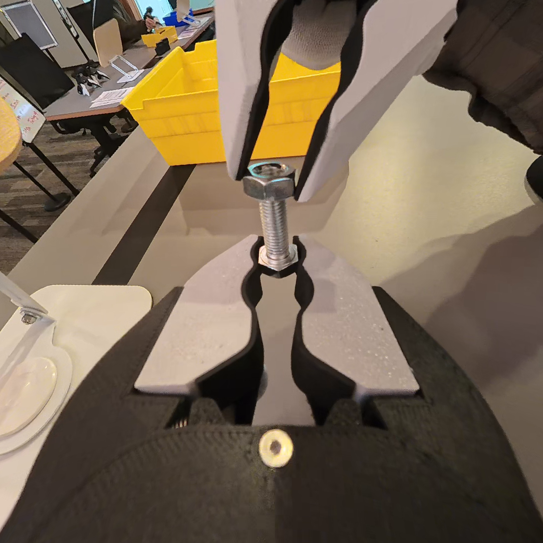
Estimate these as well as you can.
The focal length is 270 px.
Would you say the silver bolt at (274, 228) is behind the grey table at (408, 218), depth-wise, from the camera's view? Return JSON.
Answer: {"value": false}
Which has the lower depth value, the plaid sleeve at (530, 61) or the silver nut at (269, 183)? Return JSON.
Answer: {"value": "silver nut"}
Has the yellow bin at (192, 120) got more than 500 mm of space between it and the camera? Return JSON.
Answer: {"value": false}
How far does the camera sit from the point at (376, 372)? Use millimetres. Roughly is fine. Return JSON.
Answer: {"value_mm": 66}
What's the camera's distance to the point at (408, 397)? Use millimetres. Roughly is fine. Return JSON.
Answer: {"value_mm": 62}
Find how much deeper the point at (269, 308) is than the point at (256, 287) in this image. Use millimetres. Roughly is fine. Return JSON.
Answer: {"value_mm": 146}
quick q: the point at (253, 342) under 50 mm from the cam? Return JSON.
Answer: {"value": false}
Is the point at (527, 374) nearer the camera than the point at (166, 360), or is it the reverse? Return JSON.
Answer: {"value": "point at (166, 360)"}
